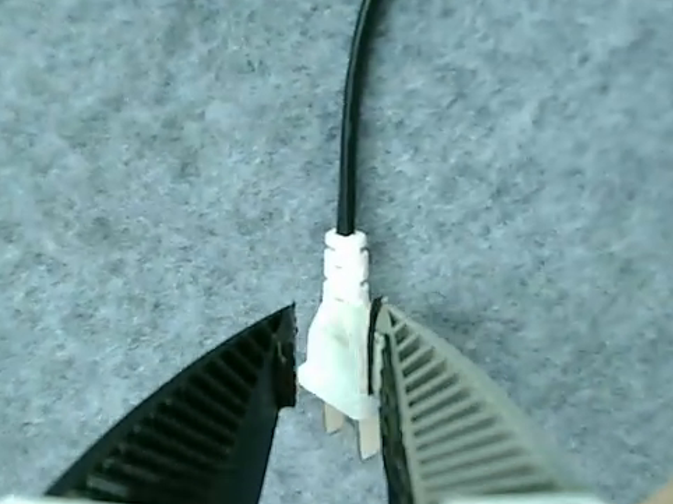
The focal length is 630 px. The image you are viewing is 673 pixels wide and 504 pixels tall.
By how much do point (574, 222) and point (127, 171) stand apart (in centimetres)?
9.6

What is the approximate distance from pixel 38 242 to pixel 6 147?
0.022 m

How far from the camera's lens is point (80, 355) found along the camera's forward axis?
152 mm

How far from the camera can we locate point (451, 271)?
0.468ft

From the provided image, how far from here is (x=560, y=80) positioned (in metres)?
0.123

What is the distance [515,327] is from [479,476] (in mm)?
72

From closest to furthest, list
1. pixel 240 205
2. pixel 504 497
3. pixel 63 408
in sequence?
pixel 504 497
pixel 240 205
pixel 63 408

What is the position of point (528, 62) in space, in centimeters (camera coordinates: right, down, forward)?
(3.7, -3.6, 12.1)

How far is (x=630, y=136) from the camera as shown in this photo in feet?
0.421

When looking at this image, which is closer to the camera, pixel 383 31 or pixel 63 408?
pixel 383 31

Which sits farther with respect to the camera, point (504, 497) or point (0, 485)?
point (0, 485)

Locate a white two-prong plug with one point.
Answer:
[341, 352]

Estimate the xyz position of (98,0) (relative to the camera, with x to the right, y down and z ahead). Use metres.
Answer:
(-0.044, -0.046, 0.114)

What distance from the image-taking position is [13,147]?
0.127m

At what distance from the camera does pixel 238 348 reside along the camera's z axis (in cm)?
11.7

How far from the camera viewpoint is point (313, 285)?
0.472ft

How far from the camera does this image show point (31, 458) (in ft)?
0.548

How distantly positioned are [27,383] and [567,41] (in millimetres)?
144
